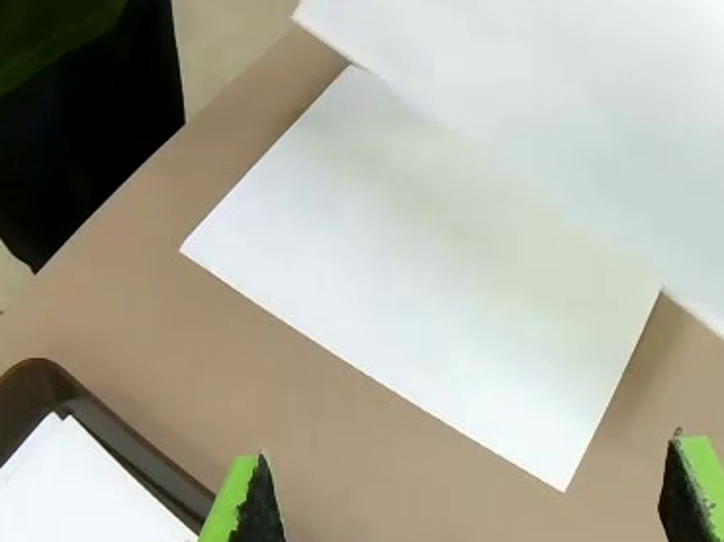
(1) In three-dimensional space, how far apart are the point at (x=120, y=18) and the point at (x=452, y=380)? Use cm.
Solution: 47.6
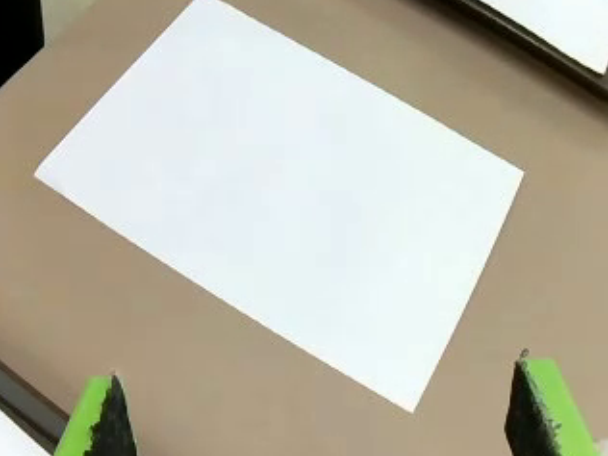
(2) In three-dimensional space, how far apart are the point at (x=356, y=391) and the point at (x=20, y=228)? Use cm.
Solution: 24.1
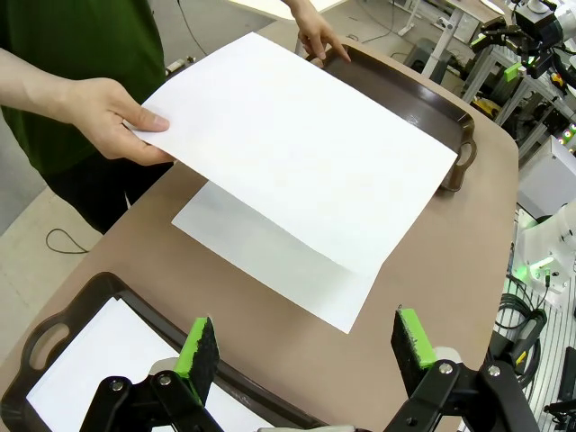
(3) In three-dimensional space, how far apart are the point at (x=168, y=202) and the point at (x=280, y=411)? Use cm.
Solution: 33.2
